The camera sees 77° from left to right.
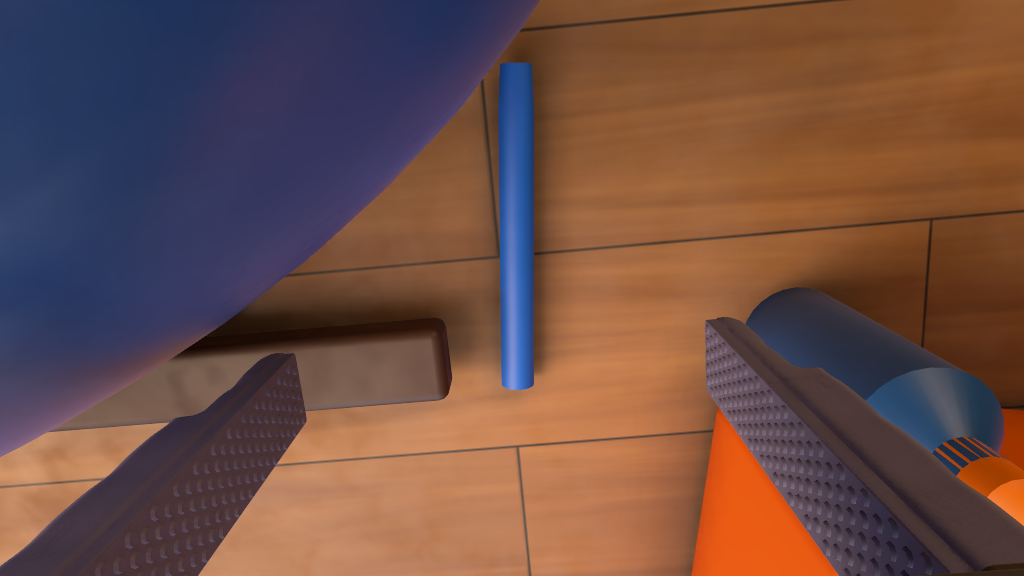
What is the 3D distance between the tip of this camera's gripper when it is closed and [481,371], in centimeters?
11.9

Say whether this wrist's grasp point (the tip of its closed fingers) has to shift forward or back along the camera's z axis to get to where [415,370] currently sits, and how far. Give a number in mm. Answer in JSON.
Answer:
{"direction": "forward", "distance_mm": 80}

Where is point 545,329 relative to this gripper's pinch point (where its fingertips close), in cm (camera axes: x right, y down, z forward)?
(2.0, -0.6, 11.1)

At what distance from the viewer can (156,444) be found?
147 millimetres

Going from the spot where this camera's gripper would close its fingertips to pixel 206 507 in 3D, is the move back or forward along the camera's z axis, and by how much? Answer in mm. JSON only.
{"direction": "back", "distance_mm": 64}

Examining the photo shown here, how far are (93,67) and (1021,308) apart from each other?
382mm

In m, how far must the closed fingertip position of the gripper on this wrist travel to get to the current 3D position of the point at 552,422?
0.133

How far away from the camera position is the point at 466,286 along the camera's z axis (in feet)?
1.026

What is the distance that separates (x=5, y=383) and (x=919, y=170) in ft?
1.112

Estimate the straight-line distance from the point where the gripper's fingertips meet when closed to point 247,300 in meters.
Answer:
0.084

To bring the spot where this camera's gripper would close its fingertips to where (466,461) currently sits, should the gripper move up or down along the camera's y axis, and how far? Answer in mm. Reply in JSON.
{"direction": "down", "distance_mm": 64}

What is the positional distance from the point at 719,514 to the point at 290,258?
0.246 meters

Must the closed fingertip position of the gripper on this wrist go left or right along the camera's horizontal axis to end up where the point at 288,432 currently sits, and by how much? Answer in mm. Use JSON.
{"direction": "left", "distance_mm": 63}

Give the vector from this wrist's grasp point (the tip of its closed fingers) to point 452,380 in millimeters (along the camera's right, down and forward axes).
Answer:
(-27, 20, 118)

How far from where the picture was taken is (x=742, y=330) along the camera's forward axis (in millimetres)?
187

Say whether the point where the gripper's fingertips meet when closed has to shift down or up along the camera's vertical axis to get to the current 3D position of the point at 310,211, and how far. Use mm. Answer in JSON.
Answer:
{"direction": "up", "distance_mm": 41}

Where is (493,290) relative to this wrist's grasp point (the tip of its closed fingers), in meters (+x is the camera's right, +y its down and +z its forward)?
(-0.006, -0.025, 0.107)

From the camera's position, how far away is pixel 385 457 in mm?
336

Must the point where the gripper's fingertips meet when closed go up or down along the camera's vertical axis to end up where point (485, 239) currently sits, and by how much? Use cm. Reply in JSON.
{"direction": "up", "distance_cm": 5.0}

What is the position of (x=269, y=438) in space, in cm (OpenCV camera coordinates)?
(-6.8, 4.2, 18.1)
